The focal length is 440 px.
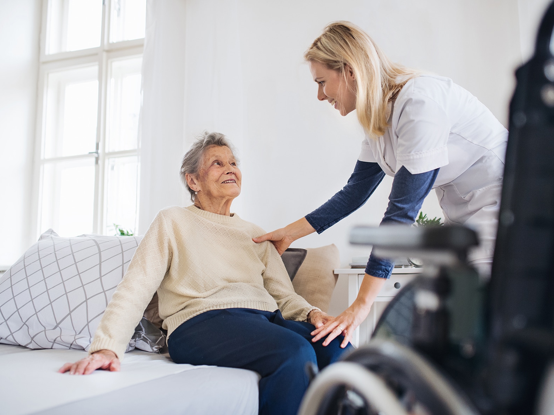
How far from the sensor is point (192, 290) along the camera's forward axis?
143 cm

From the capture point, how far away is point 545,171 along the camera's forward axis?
44 cm

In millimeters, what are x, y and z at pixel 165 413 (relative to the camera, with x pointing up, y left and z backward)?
(-449, 243, -953)

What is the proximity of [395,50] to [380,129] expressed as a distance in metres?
1.43

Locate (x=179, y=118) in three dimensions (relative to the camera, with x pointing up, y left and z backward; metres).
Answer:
(0.59, 0.65, -2.91)

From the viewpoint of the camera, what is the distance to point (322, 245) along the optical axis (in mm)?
2523

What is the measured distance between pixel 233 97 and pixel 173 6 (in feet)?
2.64

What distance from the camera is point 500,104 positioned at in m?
2.32

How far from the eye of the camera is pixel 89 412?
34.1 inches

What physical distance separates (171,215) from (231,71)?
1.55m

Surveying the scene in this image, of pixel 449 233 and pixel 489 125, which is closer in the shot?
pixel 449 233

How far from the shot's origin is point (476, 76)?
7.73ft

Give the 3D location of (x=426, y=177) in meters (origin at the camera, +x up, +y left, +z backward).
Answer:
(0.08, -0.40, -1.14)

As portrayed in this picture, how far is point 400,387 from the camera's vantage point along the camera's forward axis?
616 millimetres

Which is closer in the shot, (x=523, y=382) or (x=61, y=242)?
(x=523, y=382)

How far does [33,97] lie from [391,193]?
3425 mm

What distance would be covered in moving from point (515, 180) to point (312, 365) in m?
0.42

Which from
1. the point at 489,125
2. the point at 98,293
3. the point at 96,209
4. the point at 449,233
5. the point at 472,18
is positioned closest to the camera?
the point at 449,233

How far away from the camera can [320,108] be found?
262 centimetres

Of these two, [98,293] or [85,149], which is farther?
[85,149]

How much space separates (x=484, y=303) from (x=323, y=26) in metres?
2.51

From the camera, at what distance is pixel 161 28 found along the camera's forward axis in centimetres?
287

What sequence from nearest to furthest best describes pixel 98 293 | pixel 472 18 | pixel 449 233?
pixel 449 233
pixel 98 293
pixel 472 18
